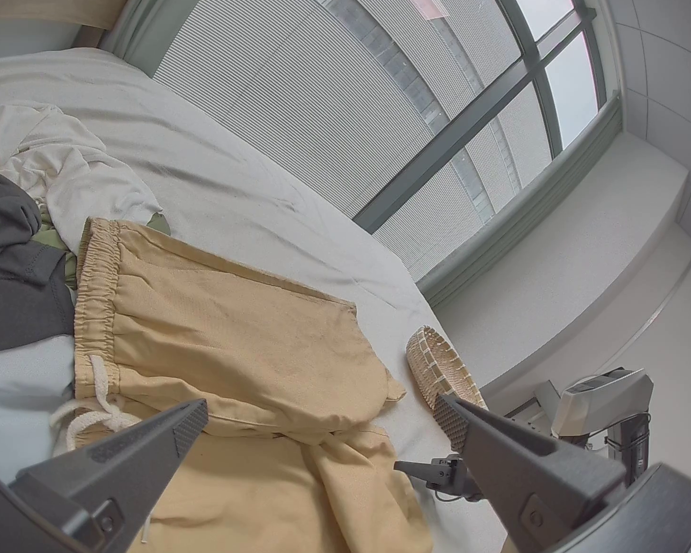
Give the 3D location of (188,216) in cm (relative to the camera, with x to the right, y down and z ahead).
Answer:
(-24.2, -9.5, 32.7)

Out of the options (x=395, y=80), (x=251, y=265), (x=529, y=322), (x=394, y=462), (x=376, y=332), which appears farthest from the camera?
(x=529, y=322)

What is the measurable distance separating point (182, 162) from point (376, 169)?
1.15m

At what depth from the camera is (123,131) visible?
302 millimetres

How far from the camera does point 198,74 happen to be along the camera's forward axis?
2.378 ft

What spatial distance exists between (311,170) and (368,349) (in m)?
1.05

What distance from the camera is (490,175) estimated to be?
1463 mm

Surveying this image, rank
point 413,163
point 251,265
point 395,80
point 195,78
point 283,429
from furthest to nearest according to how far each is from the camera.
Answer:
point 413,163, point 395,80, point 195,78, point 251,265, point 283,429

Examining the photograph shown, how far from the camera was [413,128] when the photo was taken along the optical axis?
1.25 m

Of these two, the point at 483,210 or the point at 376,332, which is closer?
the point at 376,332

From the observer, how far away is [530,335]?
60.96 inches

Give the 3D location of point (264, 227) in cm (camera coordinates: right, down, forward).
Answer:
(-16.7, -10.4, 48.8)

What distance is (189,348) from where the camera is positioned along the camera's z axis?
5.87 inches

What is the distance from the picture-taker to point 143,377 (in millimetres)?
124

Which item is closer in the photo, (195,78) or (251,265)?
(251,265)

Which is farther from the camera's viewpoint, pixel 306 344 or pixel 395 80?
pixel 395 80

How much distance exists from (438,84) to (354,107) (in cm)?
51.5

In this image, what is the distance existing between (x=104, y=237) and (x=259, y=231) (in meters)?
0.32

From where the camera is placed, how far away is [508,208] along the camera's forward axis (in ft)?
5.27

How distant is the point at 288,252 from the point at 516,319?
6.092 feet

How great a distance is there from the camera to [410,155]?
4.459ft

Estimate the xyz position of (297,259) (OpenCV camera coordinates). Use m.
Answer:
(-0.100, -0.035, 0.504)

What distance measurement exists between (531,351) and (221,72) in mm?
2435
